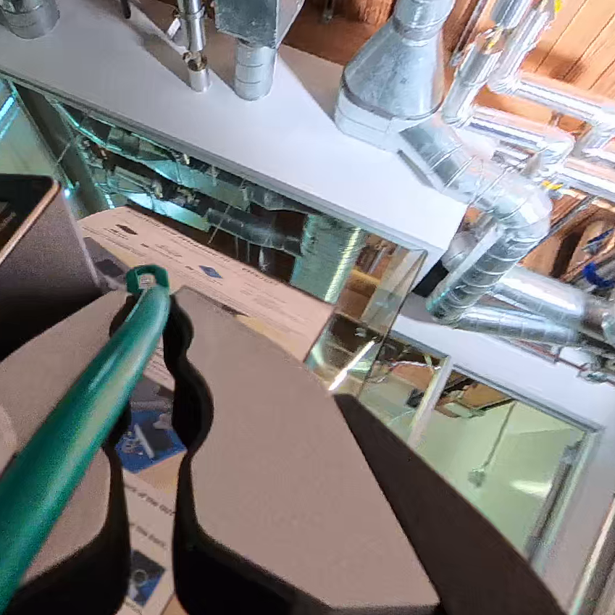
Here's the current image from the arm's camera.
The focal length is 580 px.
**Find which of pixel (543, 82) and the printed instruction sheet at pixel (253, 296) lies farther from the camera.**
Pixel (543, 82).

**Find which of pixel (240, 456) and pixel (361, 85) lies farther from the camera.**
Pixel (361, 85).

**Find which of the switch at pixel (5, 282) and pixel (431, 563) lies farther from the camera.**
The switch at pixel (5, 282).

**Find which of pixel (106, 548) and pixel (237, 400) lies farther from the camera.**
Pixel (237, 400).

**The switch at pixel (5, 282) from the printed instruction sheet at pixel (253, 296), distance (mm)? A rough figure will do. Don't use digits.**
Five hundred nineteen millimetres.

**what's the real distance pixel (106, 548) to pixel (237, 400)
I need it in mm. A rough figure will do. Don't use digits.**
Thirty-four millimetres.

